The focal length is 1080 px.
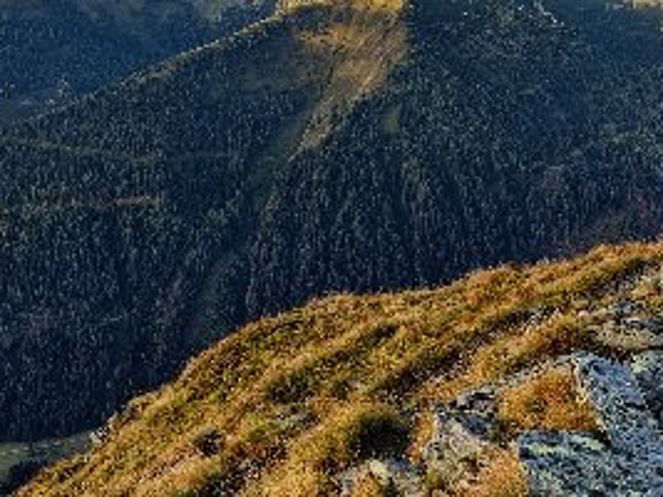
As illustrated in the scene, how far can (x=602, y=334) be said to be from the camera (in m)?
25.7

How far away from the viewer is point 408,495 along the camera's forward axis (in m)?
19.8

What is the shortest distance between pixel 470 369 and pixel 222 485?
6828 millimetres

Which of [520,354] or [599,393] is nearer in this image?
[599,393]

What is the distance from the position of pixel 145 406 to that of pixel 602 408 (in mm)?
26723

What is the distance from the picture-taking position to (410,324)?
35519 millimetres

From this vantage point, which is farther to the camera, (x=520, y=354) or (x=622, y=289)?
(x=622, y=289)

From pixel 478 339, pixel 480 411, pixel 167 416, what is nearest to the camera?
pixel 480 411

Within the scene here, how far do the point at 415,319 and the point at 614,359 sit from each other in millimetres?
12751

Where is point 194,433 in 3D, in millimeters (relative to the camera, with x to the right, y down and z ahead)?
(-3978, 5458, 32751)

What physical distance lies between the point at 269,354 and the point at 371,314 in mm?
4160

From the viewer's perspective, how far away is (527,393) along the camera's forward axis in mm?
21365

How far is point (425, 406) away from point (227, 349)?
1759 cm

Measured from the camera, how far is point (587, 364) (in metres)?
21.6

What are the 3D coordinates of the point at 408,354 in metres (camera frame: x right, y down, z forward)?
(2.27, 3.11, 31.94)

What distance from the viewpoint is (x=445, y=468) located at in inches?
783

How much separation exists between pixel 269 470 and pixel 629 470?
10649 mm

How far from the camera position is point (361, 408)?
24.3m

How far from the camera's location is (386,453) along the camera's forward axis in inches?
910

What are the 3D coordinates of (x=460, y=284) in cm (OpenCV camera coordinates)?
(520, 146, 4354)

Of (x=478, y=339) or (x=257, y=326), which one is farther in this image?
(x=257, y=326)

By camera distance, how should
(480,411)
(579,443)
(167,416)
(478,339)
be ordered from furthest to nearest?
(167,416) > (478,339) > (480,411) > (579,443)

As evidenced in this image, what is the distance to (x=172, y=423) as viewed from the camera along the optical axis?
37.7m
